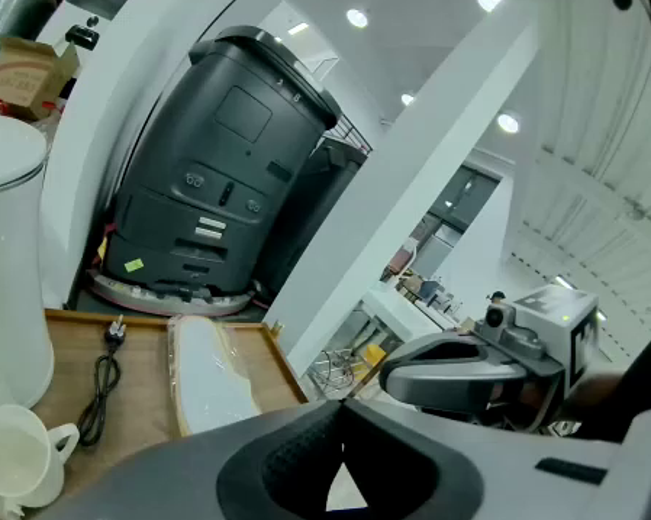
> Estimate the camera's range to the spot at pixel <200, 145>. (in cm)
~57.5 cm
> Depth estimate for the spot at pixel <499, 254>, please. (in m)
~3.846 m
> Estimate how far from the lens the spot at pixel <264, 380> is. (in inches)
~14.0 in
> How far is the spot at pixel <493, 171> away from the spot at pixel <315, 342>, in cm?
~603.7 cm
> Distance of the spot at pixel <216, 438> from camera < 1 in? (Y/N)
N
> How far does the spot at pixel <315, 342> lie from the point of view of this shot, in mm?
~888 mm
